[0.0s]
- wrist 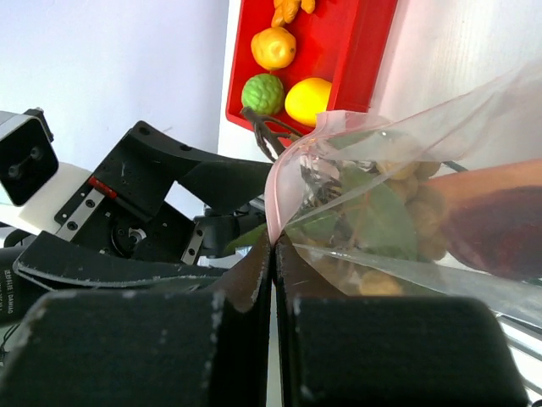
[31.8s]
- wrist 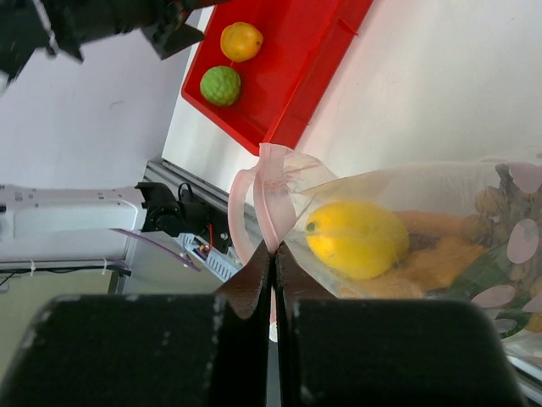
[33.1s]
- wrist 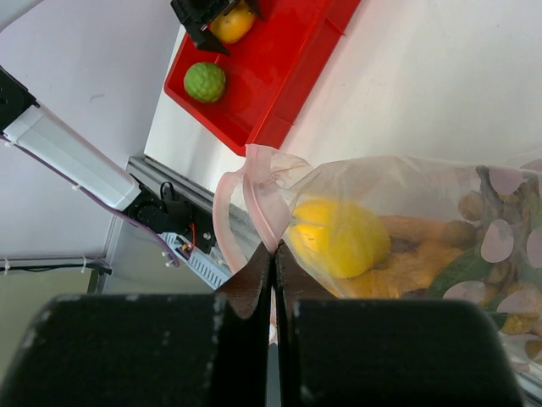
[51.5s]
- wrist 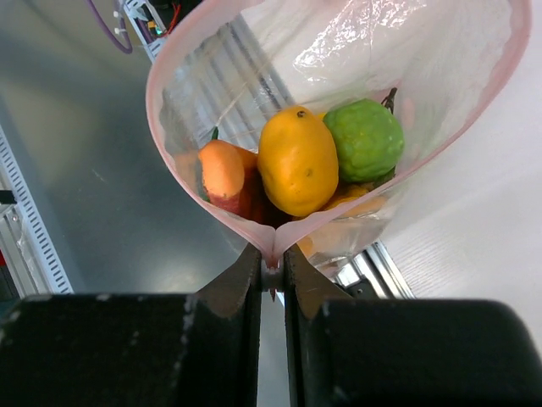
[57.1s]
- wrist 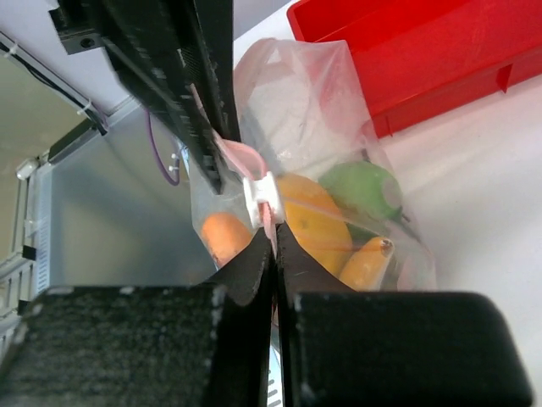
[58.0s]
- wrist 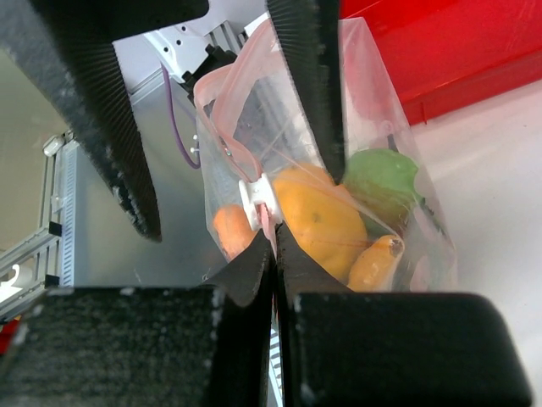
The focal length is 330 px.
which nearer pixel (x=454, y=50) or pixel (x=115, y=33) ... Pixel (x=115, y=33)
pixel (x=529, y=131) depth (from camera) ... 37 cm
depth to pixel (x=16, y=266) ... 57 cm
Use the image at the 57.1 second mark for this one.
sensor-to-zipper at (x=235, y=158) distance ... 14 cm
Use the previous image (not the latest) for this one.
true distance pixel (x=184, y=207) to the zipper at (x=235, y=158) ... 45 cm
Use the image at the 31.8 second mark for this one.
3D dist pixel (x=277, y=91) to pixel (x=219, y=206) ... 24 cm
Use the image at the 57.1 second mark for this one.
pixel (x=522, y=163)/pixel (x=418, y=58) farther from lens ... Pixel (x=418, y=58)
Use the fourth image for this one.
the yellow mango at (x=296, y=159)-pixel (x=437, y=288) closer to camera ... The yellow mango at (x=296, y=159)
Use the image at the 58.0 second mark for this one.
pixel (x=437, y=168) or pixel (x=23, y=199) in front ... Pixel (x=437, y=168)
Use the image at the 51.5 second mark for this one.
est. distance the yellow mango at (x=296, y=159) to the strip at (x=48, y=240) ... 56 cm
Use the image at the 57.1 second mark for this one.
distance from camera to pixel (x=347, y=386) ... 3 cm
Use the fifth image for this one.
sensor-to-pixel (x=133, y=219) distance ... 61 cm
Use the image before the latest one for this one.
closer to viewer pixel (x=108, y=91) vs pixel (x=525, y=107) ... Pixel (x=525, y=107)
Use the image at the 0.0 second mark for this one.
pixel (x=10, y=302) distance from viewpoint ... 20 cm
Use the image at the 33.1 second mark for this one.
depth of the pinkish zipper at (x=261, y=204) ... 15 cm
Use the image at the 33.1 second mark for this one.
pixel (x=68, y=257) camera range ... 84 cm
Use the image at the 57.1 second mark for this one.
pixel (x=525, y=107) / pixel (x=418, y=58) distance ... 17 cm
